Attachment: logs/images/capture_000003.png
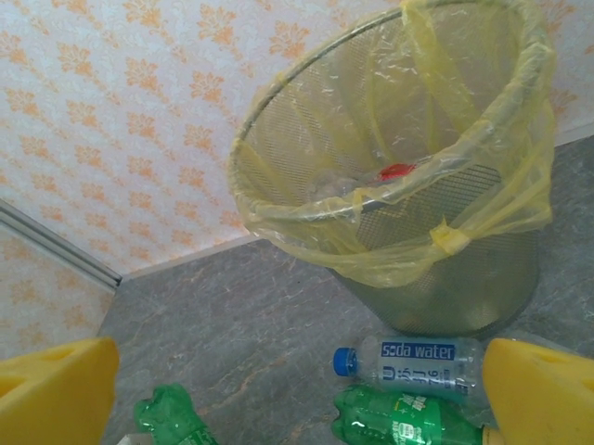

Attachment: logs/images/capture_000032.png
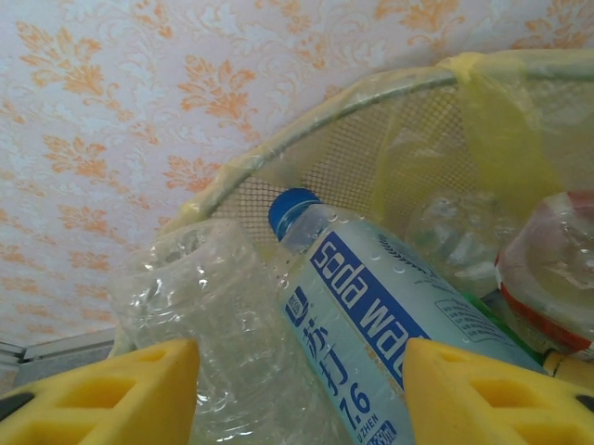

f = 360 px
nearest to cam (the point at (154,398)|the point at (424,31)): point at (154,398)
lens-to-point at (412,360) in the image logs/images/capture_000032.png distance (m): 0.087
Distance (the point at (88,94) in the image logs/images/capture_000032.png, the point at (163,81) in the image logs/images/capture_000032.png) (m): 0.056
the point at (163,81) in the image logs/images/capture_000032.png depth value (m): 0.242
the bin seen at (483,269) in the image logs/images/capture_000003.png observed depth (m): 0.305
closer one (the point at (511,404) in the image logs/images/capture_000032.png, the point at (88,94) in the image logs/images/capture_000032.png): point at (511,404) in the image logs/images/capture_000032.png
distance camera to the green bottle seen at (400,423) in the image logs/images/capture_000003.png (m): 0.333
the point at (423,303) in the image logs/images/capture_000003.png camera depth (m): 0.344
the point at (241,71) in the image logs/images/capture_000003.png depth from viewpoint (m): 0.512
